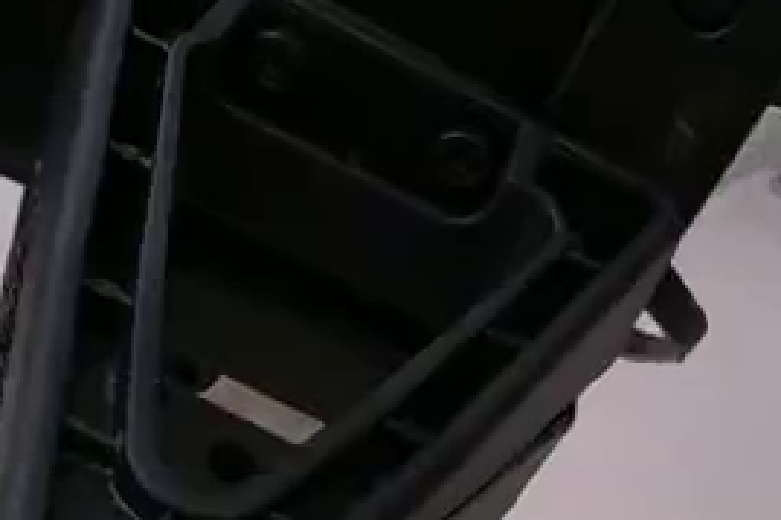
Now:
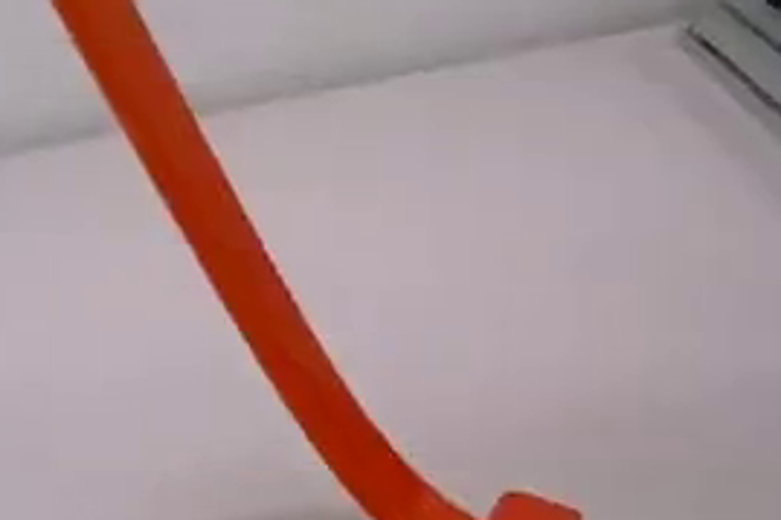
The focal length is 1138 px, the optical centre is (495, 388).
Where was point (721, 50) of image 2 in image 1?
out of view
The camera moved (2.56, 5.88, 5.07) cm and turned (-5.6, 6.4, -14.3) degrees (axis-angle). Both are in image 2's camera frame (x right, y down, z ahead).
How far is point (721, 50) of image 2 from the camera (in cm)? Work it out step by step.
In image 1: out of view, so can't triangulate
Depth ≈ 73.5 cm
